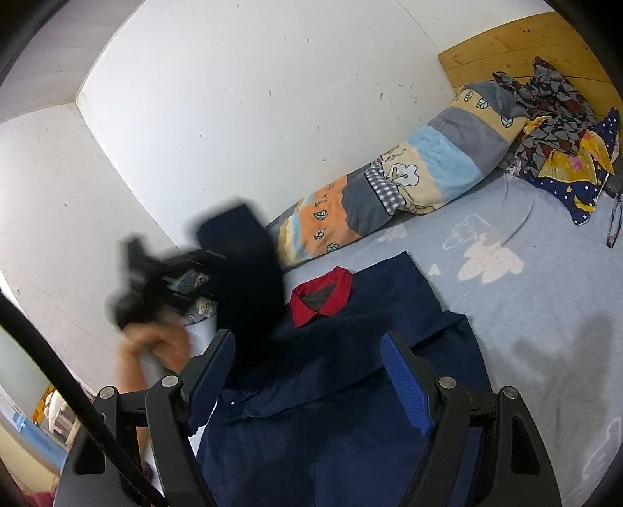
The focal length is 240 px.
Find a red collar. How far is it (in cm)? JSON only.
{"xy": [323, 293], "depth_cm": 62.2}
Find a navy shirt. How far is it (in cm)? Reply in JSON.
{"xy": [351, 410], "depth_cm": 29.7}
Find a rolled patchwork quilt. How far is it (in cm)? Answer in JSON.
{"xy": [409, 176], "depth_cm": 64.5}
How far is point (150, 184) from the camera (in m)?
1.245
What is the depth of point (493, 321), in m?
0.290
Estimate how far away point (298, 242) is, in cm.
82.6
